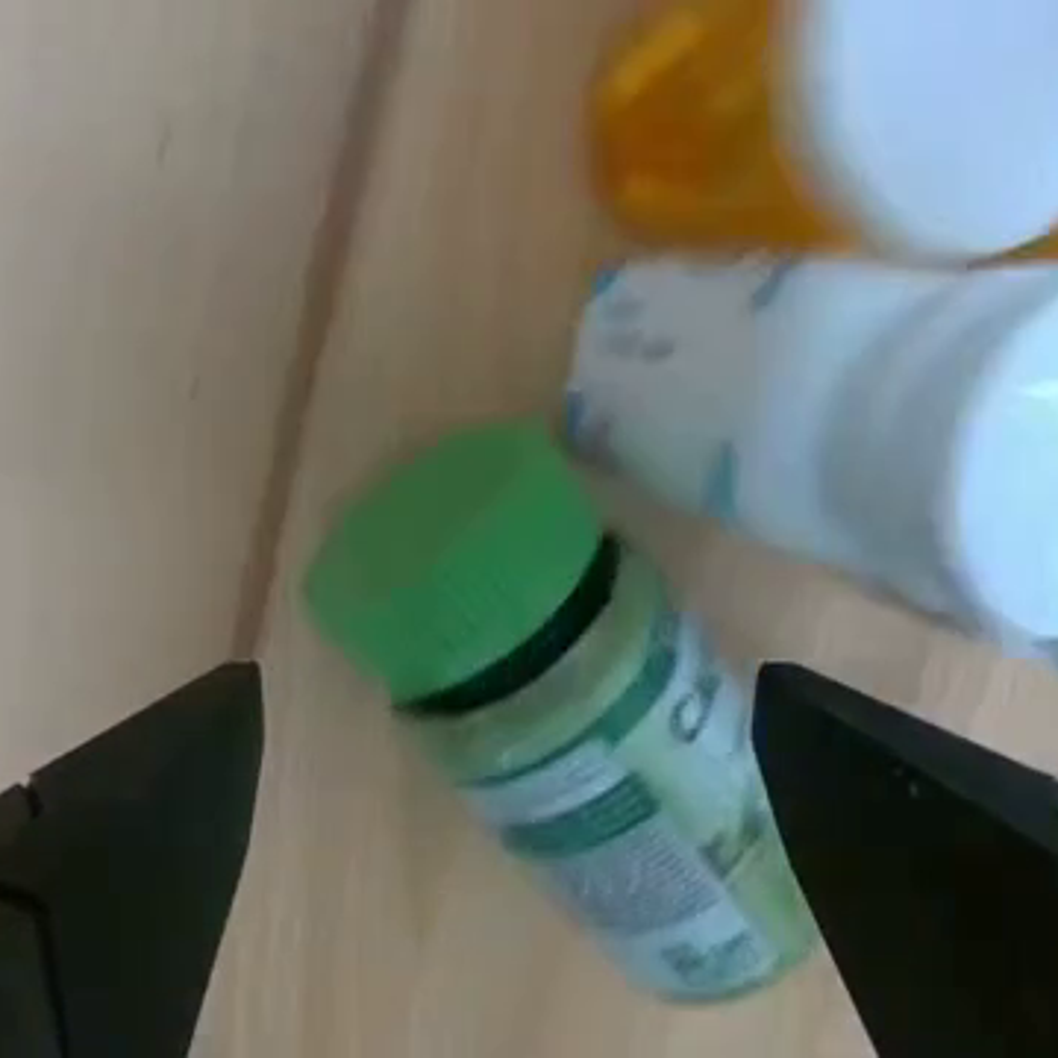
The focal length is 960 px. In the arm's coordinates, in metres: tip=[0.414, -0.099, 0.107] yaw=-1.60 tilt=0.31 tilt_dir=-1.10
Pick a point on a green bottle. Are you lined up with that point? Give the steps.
Green bottle: pixel (486, 601)
Where the gripper would land: (464, 638)
Error right in the picture: about 0.003 m
Error up in the picture: about 0.005 m
Picture right, in the arm's axes = (cos(yaw), sin(yaw)) = (cos(-1.60), sin(-1.60)) = (-0.029, -1.000)
Picture up, in the arm's axes = (-sin(yaw), cos(yaw)) = (1.000, -0.029)
Move = error right * picture right + error up * picture up = 0.003 * (-0.029, -1.000) + 0.005 * (1.000, -0.029) = (0.005, -0.003) m
New position = tip + move = (0.414, -0.099) + (0.005, -0.003) = (0.419, -0.102) m
Length of the move = sqrt(0.005^2 + (-0.003)^2) = 0.006 m
Lined up (within 0.02 m)? 0.006 < 0.02, so yes
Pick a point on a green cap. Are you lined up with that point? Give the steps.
Green cap: pixel (459, 545)
Where the gripper would land: (464, 638)
Error right in the picture: about 0.000 m
Error up in the picture: about 0.013 m
Picture right, in the arm's axes = (cos(yaw), sin(yaw)) = (cos(-1.60), sin(-1.60)) = (-0.029, -1.000)
Picture up, in the arm's axes = (-sin(yaw), cos(yaw)) = (1.000, -0.029)
Move = error right * picture right + error up * picture up = 0.000 * (-0.029, -1.000) + 0.013 * (1.000, -0.029) = (0.013, 0.000) m
New position = tip + move = (0.414, -0.099) + (0.013, 0.000) = (0.427, -0.099) m
Length of the move = sqrt(0.013^2 + 0.000^2) = 0.013 m
Lined up (within 0.02 m)? 0.013 < 0.02, so yes
